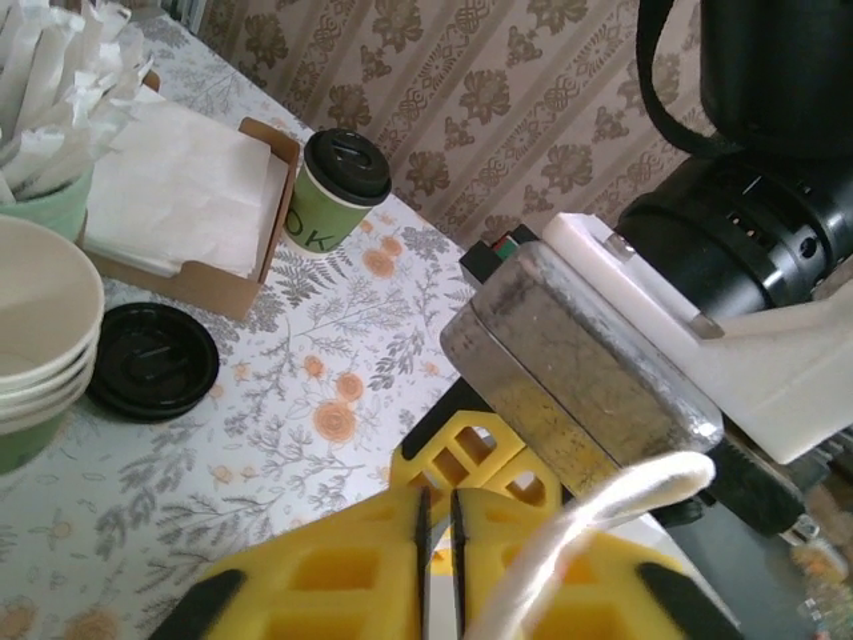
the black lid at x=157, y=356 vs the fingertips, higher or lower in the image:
higher
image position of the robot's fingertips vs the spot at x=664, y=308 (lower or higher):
lower
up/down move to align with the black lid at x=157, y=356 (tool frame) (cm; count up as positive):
-12.0
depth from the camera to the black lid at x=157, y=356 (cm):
38.4
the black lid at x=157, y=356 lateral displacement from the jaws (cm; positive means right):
-20.6
